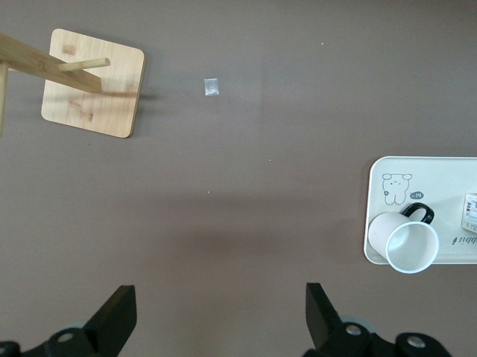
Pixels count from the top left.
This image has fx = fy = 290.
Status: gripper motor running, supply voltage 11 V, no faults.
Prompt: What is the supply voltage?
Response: 11 V

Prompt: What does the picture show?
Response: A grey-brown surface seen from above, with a wooden stand at the upper left, a white mug with a dark handle on a white tray at the right, a small pale scrap near the top, and black gripper fingers at the bottom.

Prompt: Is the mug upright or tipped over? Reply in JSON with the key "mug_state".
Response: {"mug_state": "tipped over"}

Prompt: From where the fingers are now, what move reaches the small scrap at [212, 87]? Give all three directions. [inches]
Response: The gripper-frame move from the fingertips to the small scrap at [212, 87] is 1.6 in to the left, 8.0 in up and 15.1 in forward.

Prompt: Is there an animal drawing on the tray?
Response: Yes, there is.

